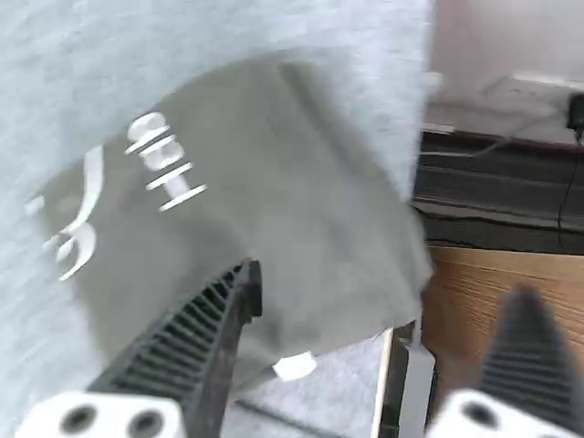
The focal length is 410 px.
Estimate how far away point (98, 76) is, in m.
0.249
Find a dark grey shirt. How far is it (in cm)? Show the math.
Pixel: (273, 210)
Edge pixels: (89, 319), (375, 158)
Apparent size = sqrt((375 - 89)^2 + (319 - 158)^2) = 328 px
Physical size ≈ 18.4 cm
Depth = focal length * physical size / apparent size = 410 * 18.4 / 328 = 23.0 cm
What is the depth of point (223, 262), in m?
0.224
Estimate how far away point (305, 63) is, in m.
0.230
